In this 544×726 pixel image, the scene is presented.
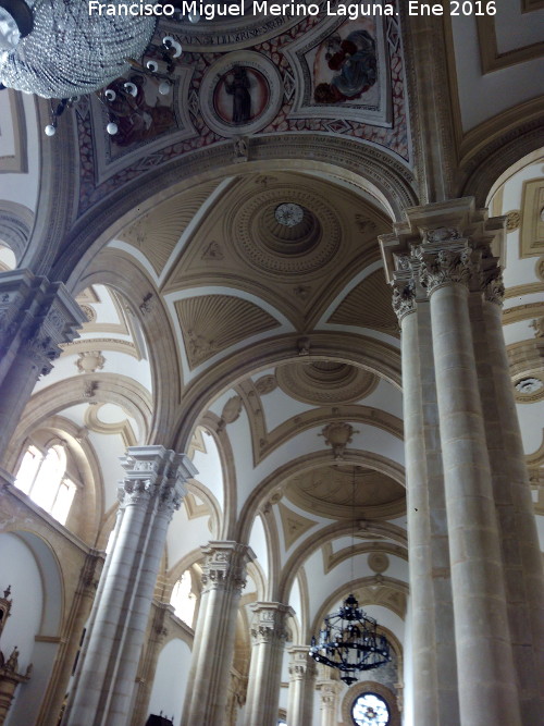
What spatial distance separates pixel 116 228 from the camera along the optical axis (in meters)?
9.66

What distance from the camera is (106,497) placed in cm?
1756

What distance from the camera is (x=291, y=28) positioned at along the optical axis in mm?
9164

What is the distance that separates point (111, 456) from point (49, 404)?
327 centimetres

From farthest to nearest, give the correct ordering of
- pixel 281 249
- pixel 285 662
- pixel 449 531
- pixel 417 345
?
pixel 285 662 > pixel 281 249 > pixel 417 345 > pixel 449 531

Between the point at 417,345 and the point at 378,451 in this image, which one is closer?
the point at 417,345

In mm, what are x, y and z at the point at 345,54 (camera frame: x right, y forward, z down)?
(1089, 8984, -4564)

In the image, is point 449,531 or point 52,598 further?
point 52,598

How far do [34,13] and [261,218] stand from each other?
6573mm

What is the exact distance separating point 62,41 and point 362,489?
16.8 metres

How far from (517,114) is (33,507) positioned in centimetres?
1309

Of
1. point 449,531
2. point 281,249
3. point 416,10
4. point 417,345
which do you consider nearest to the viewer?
point 449,531

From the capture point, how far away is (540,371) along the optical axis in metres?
11.5

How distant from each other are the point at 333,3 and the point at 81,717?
1094 centimetres

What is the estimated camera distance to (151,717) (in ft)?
45.3

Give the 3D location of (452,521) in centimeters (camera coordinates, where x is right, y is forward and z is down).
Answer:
(151, 508, 133)

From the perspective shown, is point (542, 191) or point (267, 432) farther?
point (267, 432)

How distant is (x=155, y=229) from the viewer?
11.2 meters

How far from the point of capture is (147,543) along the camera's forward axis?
10.6 m

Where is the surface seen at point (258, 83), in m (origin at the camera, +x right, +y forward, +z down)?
(-0.22, 9.61, -4.43)

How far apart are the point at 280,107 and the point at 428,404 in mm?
5815

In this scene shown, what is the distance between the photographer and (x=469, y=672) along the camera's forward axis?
4.33 meters

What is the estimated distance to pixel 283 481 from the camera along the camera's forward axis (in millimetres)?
16578
